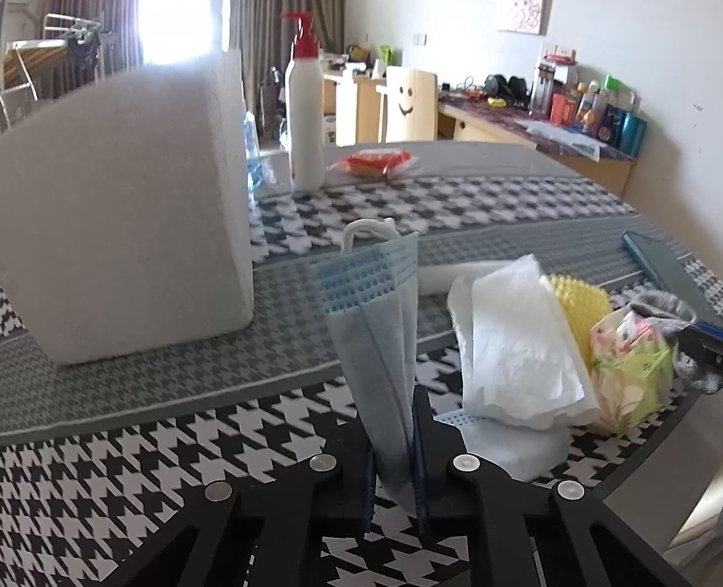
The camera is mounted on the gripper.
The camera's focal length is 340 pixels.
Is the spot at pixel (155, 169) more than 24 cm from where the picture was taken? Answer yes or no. no
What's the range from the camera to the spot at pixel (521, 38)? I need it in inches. 42.7 in
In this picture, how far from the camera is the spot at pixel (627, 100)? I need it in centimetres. 76.8 cm
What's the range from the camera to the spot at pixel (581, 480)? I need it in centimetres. 12.5 cm
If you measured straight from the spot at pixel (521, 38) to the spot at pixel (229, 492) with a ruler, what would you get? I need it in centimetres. 173.7 cm
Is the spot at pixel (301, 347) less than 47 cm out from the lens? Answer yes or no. yes
